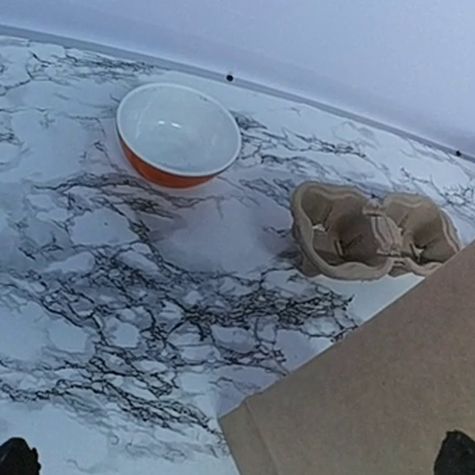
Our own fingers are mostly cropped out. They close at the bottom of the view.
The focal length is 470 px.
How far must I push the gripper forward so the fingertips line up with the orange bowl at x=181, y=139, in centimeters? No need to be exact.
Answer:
39 cm
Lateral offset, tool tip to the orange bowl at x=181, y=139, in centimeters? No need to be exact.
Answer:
5 cm left
